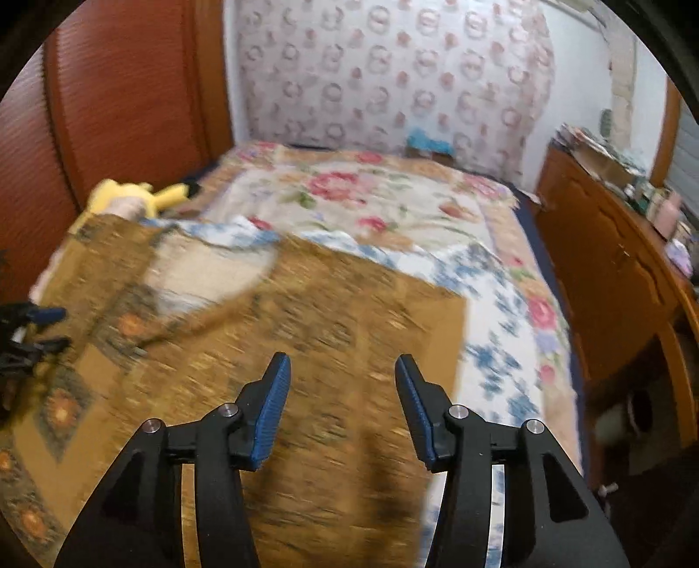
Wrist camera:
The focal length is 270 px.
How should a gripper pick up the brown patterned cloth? Pinch a loose edge or corner gently and lift slowly so the fabric doesn't snag or bunch up.
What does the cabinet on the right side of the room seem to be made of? It seems to be made of brown wood.
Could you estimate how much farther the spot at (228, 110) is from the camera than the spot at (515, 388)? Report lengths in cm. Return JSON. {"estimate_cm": 149.1}
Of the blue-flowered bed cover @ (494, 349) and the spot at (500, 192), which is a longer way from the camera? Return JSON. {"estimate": "spot at (500, 192)"}
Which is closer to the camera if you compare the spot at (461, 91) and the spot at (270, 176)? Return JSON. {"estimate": "spot at (270, 176)"}
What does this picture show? A bedroom seen from above a gripper, with a brown patterned cloth spread over a bed with floral covers, a curtain behind it and wooden furniture at the sides.
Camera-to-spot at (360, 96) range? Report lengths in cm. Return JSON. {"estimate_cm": 151.1}
